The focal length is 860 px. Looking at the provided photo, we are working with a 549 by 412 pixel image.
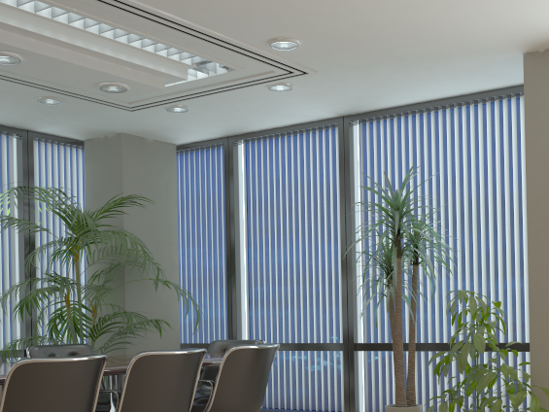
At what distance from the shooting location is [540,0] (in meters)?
5.55

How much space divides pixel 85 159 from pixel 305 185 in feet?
8.21

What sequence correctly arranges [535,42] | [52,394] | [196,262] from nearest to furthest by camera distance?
[52,394], [535,42], [196,262]

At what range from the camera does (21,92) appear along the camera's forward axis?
7.82 m

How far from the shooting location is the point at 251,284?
943 centimetres

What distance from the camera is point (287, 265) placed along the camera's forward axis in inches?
360

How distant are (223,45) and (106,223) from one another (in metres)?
3.58

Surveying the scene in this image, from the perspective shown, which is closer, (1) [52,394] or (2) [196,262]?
(1) [52,394]

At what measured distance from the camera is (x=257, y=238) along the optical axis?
9436 millimetres

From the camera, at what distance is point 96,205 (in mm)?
9569

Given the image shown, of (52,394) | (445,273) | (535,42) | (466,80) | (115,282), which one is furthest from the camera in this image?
(115,282)

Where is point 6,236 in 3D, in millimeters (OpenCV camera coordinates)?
(-2718, 331, 9056)

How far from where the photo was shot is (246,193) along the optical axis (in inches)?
374

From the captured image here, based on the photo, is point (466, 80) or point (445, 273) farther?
point (445, 273)

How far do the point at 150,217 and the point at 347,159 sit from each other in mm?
2372

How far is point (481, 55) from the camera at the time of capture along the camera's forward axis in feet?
22.0

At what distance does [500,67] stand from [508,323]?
2229 mm

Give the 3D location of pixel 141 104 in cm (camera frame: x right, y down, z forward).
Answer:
(-120, -91, 817)

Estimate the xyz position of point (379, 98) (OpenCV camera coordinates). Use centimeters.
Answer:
(97, -98, 800)

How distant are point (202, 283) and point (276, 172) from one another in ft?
5.12

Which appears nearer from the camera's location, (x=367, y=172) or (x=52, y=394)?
(x=52, y=394)

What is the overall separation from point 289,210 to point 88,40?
3450 millimetres

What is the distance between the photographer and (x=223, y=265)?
9.63 meters
